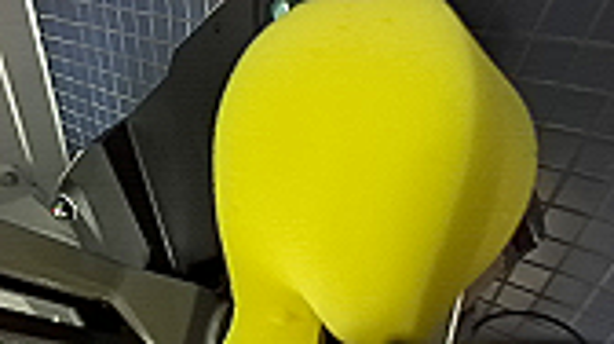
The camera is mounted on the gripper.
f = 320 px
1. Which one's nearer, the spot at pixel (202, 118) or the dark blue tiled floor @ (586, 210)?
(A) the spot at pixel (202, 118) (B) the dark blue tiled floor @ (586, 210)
A
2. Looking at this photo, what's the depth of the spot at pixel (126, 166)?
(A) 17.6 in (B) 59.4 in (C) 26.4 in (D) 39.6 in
A
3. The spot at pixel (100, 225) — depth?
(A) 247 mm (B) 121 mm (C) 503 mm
C
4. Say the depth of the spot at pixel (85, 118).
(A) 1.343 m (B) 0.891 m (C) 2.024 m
B
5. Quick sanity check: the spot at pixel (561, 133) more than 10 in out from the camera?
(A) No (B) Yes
B
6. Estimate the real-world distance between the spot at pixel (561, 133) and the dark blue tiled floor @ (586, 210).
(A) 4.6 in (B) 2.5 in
A
